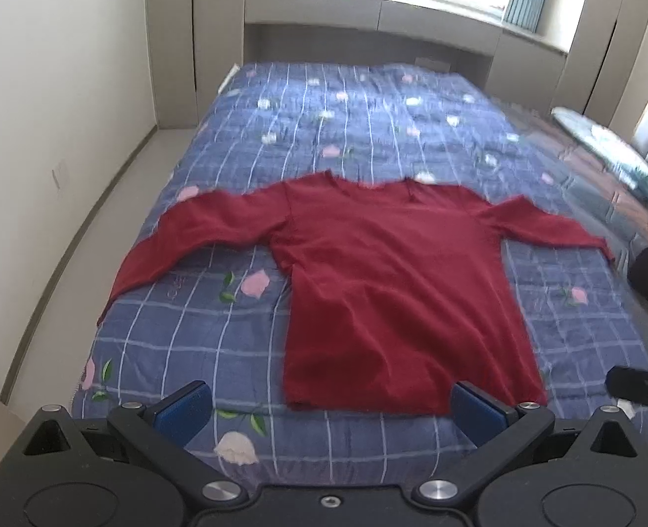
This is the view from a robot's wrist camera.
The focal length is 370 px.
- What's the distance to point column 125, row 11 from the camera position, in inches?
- ~52.2 in.
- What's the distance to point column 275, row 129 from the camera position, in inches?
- ~37.1 in.
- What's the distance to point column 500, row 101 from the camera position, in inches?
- ~58.5 in.
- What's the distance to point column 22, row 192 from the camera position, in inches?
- ~37.4 in.
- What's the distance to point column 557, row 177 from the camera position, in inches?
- ~40.0 in.
